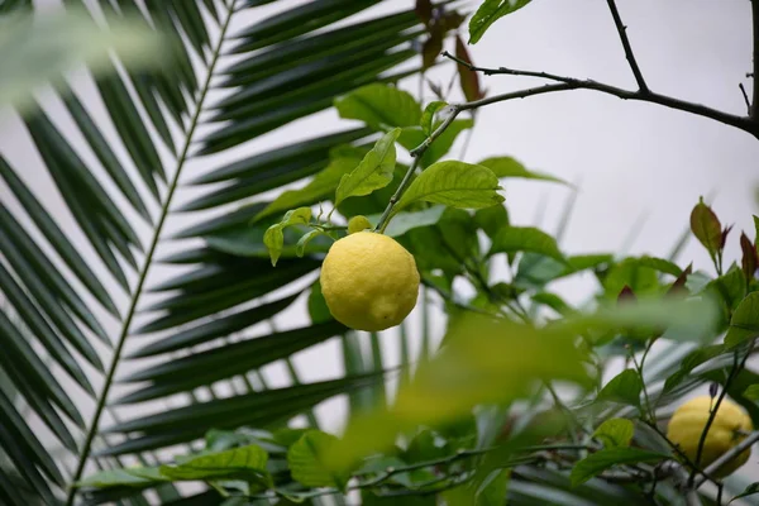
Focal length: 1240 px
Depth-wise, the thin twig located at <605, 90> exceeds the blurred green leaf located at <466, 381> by 15.5 in.
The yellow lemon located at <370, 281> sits 33.4 in from the camera.
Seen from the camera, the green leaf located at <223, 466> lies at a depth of 46.8 in.
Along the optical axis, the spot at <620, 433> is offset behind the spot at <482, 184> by 10.3 in.
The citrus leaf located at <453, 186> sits 34.3 in from the camera.
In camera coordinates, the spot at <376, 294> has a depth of 33.6 in.
